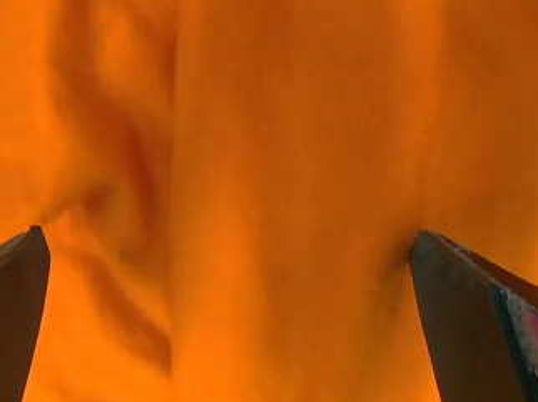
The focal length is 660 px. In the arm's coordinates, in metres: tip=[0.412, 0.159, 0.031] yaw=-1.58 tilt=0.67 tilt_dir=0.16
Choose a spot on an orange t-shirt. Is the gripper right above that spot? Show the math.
Orange t-shirt: at (238, 22)
Going straight down, the gripper lands at: (232, 242)
Gap right in the image ≈ 0.002 m
Gap up in the image ≈ 0.051 m
Image right, in the arm's axes = (cos(yaw), sin(yaw)) = (cos(-1.58), sin(-1.58)) = (-0.009, -1.000)
Image up, in the arm's axes = (-sin(yaw), cos(yaw)) = (1.000, -0.009)
Move = gap right × image right + gap up × image up = 0.002 × (-0.009, -1.000) + 0.051 × (1.000, -0.009) = (0.051, -0.002) m
New position = tip + move = (0.412, 0.159) + (0.051, -0.002) = (0.463, 0.157) m
Length of the move = √(0.051² + (-0.002)²) = 0.051 m
Lined up (within 0.02 m)? 0.051 ≥ 0.02, so no
